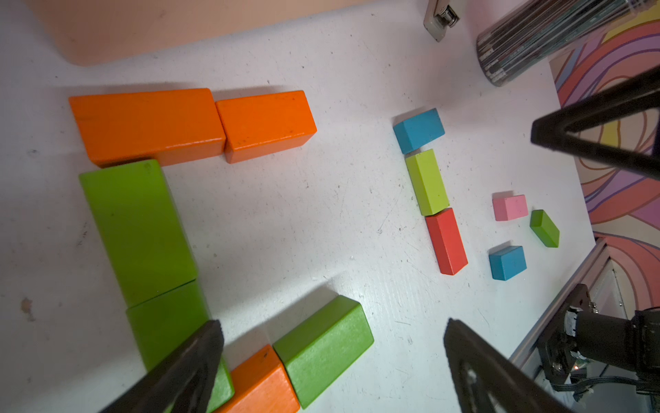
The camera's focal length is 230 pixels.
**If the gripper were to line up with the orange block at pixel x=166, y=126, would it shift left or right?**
left

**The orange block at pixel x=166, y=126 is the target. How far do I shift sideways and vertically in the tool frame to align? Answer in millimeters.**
left: 83 millimeters, then up: 68 millimeters

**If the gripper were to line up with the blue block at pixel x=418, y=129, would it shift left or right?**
right

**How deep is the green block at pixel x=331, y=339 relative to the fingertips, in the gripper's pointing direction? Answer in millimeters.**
~31 millimeters

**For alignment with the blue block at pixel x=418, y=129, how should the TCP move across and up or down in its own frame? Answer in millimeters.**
right: 88 millimeters, then up: 45 millimeters

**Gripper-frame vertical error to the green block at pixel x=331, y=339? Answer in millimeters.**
down: 49 millimeters

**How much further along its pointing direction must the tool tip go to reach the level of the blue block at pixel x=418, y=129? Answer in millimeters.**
~174 millimeters

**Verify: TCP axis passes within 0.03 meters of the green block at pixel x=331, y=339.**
nope

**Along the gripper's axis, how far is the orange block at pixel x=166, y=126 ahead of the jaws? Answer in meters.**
~0.058 meters

